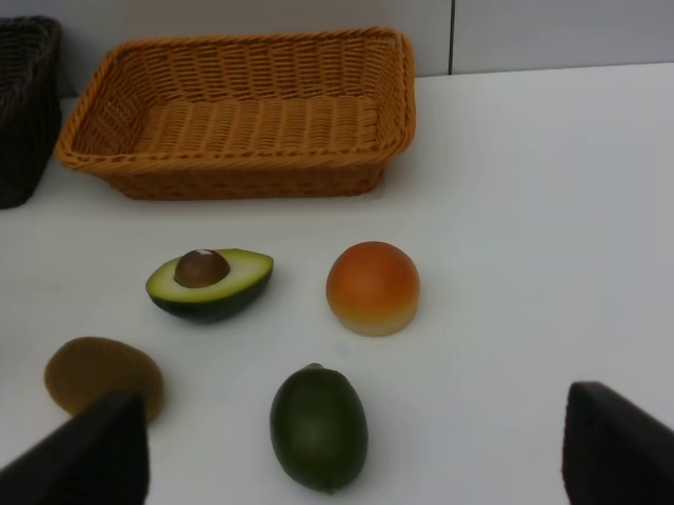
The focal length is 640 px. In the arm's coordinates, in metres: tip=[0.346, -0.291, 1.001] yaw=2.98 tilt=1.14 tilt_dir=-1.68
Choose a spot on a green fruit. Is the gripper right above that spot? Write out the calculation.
Green fruit: at (320, 426)
Spot straight below the gripper: below the picture
Error right in the picture ≈ -0.026 m
Error up in the picture ≈ 0.109 m
Picture right, in the arm's axes = (cos(yaw), sin(yaw)) = (cos(2.98), sin(2.98)) = (-0.987, 0.161)
Picture up, in the arm's axes = (-sin(yaw), cos(yaw)) = (-0.161, -0.987)
Move = error right × picture right + error up × picture up = -0.026 × (-0.987, 0.161) + 0.109 × (-0.161, -0.987) = (0.008, -0.112) m
New position = tip + move = (0.346, -0.291) + (0.008, -0.112) = (0.354, -0.403) m
Distance to move = √(0.008² + (-0.112)²) = 0.112 m
Lined up (within 0.02 m)? 0.112 ≥ 0.02, so no
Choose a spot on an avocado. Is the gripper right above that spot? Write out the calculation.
Avocado: at (212, 282)
Spot straight below the gripper: below the picture
Error right in the picture ≈ -0.104 m
Error up in the picture ≈ 0.231 m
Picture right, in the arm's axes = (cos(yaw), sin(yaw)) = (cos(2.98), sin(2.98)) = (-0.987, 0.161)
Picture up, in the arm's axes = (-sin(yaw), cos(yaw)) = (-0.161, -0.987)
Move = error right × picture right + error up × picture up = -0.104 × (-0.987, 0.161) + 0.231 × (-0.161, -0.987) = (0.065, -0.245) m
New position = tip + move = (0.346, -0.291) + (0.065, -0.245) = (0.411, -0.536) m
Distance to move = √(0.065² + (-0.245)²) = 0.253 m
Lined up (within 0.02 m)? 0.253 ≥ 0.02, so no
